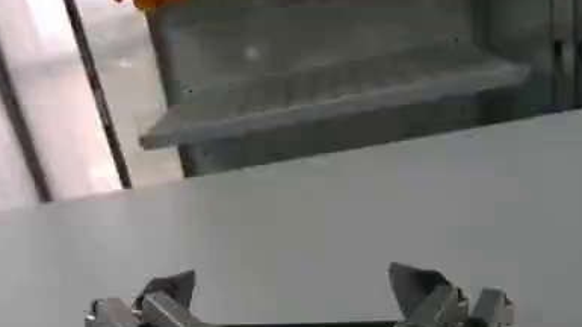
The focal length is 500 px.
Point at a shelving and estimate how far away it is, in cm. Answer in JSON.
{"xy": [433, 73], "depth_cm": 119.3}
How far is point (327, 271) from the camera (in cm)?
38.4
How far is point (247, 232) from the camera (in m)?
0.473
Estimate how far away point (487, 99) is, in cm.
142.7
